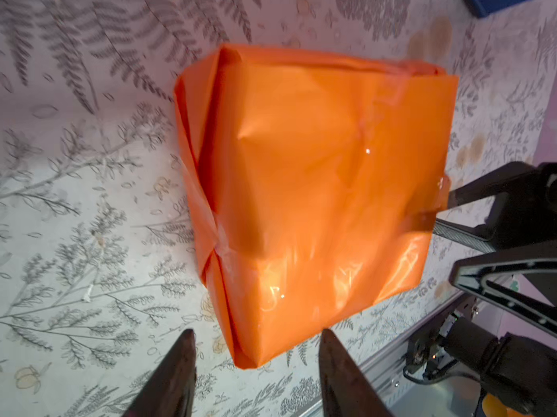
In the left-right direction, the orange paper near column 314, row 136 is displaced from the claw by 2.2 centimeters right.
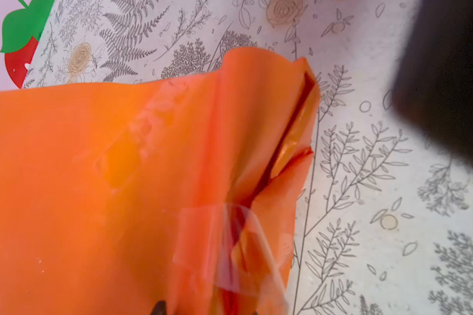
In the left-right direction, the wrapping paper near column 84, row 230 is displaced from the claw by 5.9 centimeters left.
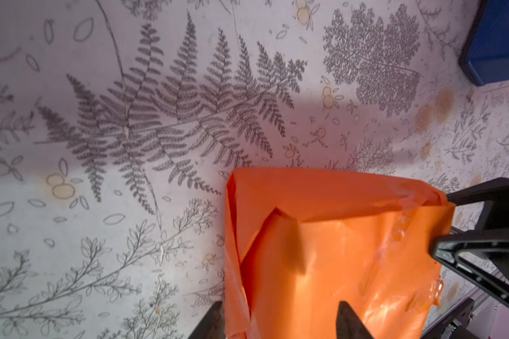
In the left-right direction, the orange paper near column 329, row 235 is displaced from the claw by 2.2 centimeters right.
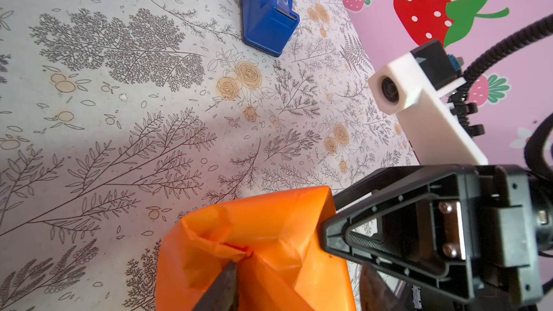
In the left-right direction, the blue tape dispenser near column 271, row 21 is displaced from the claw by 3.7 centimeters left.
